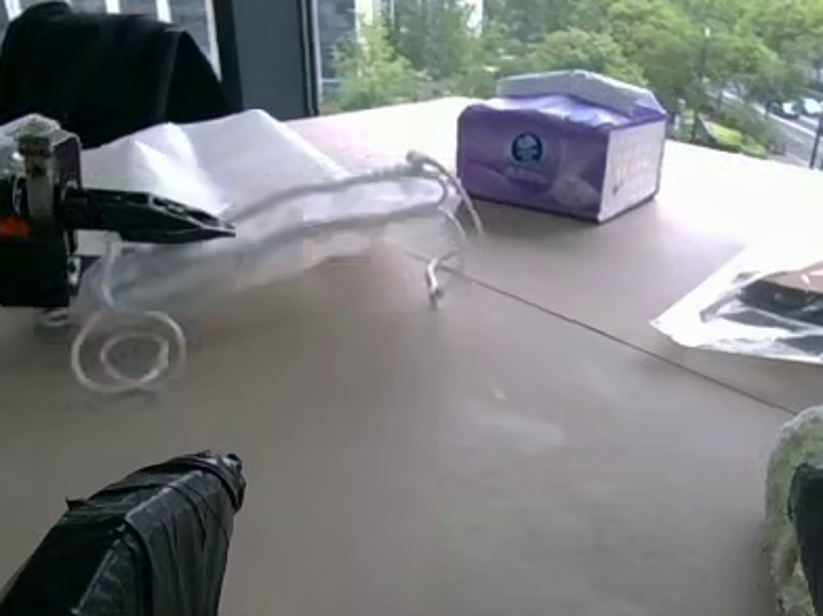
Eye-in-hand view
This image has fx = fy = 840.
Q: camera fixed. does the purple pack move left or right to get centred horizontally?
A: Left
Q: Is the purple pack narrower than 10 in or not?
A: Yep
